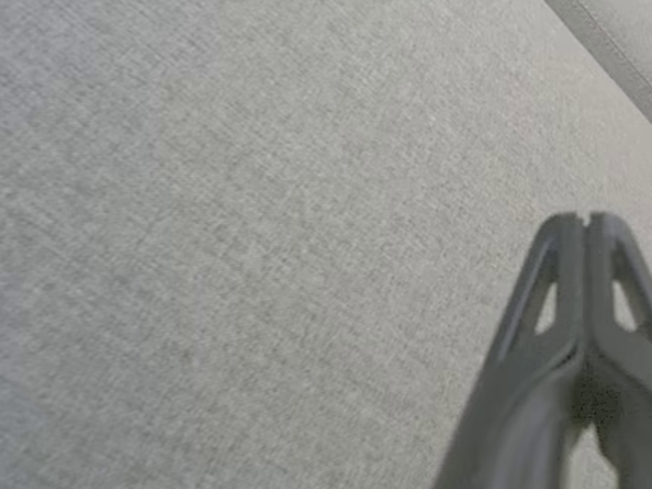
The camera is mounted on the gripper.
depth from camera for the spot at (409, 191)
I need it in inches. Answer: 9.9
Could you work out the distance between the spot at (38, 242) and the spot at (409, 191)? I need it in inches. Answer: 4.4
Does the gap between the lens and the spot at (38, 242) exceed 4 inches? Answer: Yes.
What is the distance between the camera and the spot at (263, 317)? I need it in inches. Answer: 7.9
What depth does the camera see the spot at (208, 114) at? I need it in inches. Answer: 8.5
